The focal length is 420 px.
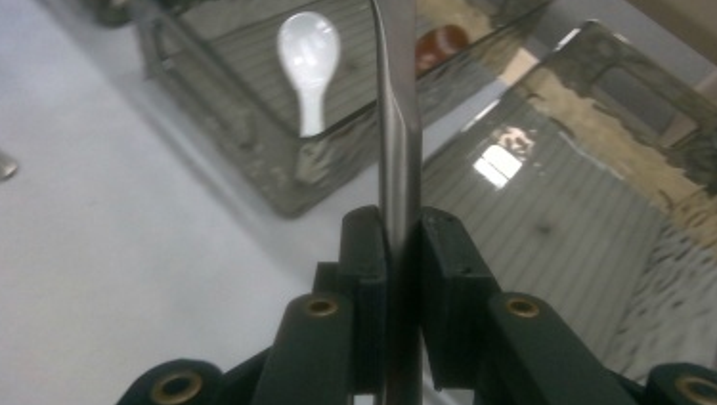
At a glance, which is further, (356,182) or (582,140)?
(582,140)

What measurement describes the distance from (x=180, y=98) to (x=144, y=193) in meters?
0.063

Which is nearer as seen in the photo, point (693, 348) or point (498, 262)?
point (693, 348)

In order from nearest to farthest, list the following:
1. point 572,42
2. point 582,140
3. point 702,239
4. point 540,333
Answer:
point 540,333 → point 702,239 → point 572,42 → point 582,140

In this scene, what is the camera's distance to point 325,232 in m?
0.249

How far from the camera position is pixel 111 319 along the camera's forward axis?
197mm

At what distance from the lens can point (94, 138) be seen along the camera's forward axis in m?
0.243

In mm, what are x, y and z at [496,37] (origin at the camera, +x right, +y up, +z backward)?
(90, 108, -272)

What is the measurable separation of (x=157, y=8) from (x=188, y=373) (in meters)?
0.205

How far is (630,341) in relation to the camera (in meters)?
0.241

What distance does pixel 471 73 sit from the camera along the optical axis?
0.294 metres

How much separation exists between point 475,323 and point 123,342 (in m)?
0.185

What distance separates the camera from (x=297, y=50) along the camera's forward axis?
0.294 metres

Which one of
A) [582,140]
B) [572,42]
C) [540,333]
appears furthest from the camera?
[582,140]

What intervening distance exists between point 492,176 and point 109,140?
0.252m

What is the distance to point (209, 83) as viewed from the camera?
0.214 m

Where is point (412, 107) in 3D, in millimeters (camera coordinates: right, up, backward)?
(12, 21, -94)

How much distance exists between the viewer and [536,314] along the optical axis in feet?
0.209

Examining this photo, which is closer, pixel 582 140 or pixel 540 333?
pixel 540 333

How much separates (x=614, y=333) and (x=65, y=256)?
0.318m

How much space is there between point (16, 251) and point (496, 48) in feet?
1.014

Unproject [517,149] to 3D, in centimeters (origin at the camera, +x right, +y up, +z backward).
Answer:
(12.4, 4.1, -32.4)

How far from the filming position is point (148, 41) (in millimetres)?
241
